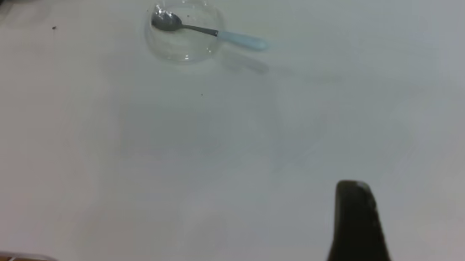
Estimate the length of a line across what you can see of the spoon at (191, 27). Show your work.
Real span ≈ 12.4 cm
Opposite edges: (151, 14), (257, 50)
Span in the image = √((257 − 151)² + (50 − 14)²) = 112 px
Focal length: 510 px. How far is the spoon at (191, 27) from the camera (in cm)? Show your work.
Depth = focal length × real span ÷ span in the image = 510 × 12.4 ÷ 112 = 56.5 cm
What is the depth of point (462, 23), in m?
0.583
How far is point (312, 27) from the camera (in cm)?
57.1
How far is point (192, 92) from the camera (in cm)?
52.1
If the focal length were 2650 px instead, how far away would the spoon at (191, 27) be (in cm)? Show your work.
Depth = focal length × real span ÷ span in the image = 2650 × 12.4 ÷ 112 = 293.4 cm
